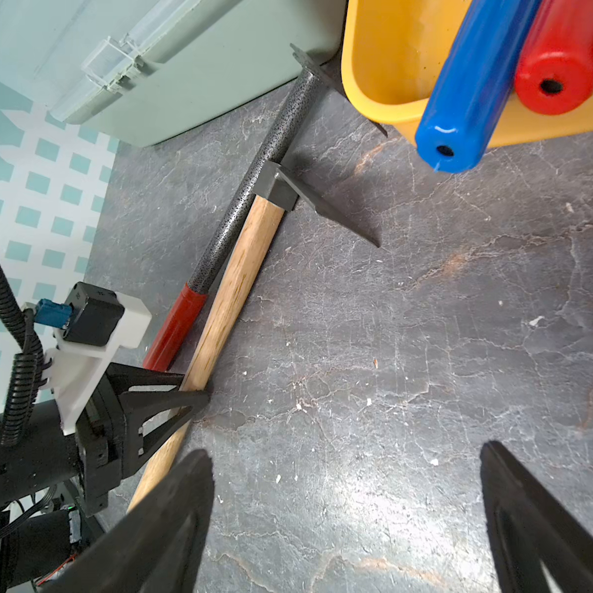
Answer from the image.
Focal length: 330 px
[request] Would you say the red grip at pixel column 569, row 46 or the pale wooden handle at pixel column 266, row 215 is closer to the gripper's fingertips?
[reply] red grip
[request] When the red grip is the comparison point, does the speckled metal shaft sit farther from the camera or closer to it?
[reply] farther
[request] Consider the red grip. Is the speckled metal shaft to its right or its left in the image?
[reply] left
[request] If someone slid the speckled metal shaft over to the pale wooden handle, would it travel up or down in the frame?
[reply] down
